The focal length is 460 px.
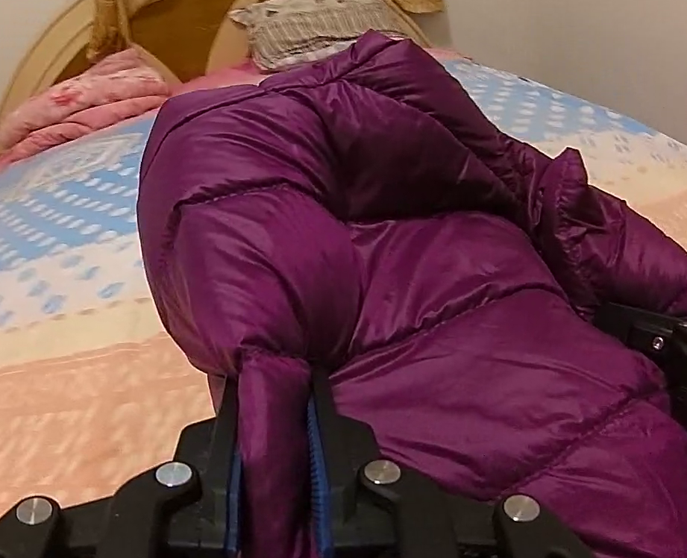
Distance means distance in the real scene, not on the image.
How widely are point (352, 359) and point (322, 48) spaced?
4.902ft

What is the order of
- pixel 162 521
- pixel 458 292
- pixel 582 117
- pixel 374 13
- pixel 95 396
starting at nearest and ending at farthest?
pixel 162 521 → pixel 458 292 → pixel 95 396 → pixel 582 117 → pixel 374 13

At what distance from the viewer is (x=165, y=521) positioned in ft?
0.209

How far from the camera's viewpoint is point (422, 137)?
17.4cm

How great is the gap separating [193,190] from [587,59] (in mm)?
1987

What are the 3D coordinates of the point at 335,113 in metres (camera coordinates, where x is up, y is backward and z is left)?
(0.062, -0.165, 0.002)

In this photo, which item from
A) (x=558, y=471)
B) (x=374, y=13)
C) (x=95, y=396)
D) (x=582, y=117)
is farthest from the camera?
(x=374, y=13)

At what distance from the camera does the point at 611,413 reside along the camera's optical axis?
4.61 inches

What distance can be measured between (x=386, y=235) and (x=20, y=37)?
6.470 ft

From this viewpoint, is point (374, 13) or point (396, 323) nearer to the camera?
point (396, 323)

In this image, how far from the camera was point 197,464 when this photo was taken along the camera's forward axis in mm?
79

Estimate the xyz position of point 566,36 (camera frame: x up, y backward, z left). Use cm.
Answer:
(100.7, -161.4, -100.2)

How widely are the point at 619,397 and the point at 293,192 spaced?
0.409ft

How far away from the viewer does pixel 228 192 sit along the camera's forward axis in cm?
14.2

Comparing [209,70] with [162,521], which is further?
[209,70]

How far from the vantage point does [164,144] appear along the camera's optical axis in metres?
0.166

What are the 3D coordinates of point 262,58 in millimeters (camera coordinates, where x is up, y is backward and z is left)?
(743, -1409, 253)

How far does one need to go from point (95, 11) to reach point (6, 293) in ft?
4.685

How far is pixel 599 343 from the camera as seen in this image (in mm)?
140

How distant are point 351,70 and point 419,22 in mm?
1862

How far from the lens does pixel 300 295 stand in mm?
126

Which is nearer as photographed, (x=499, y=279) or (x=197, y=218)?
(x=197, y=218)

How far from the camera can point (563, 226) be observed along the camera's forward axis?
19.0 cm
